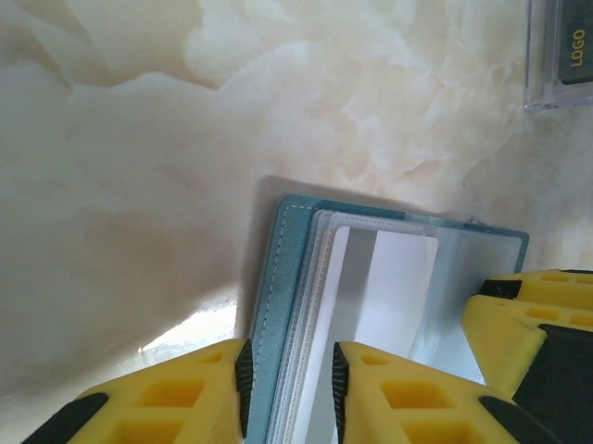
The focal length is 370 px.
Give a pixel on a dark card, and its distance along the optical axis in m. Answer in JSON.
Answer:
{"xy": [573, 45], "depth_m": 0.164}

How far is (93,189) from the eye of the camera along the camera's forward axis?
0.286 feet

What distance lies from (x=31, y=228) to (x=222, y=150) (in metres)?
0.050

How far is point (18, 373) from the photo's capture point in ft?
0.283

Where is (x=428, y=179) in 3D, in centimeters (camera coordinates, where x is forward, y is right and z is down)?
(15.0, 5.7, -1.9)

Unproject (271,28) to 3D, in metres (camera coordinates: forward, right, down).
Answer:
(0.102, -0.005, -0.056)

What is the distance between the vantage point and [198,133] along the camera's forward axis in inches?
3.84

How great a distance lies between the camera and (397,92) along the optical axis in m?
0.132

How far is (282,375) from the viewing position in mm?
118

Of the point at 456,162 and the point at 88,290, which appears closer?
the point at 88,290

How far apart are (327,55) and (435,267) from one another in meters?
0.093

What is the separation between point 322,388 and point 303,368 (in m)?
0.013

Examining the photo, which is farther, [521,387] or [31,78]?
[521,387]

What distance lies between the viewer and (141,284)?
98mm

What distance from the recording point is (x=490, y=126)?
165 millimetres

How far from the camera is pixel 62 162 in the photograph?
8.3cm

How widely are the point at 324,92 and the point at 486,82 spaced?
0.088m

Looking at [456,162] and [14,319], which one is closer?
[14,319]
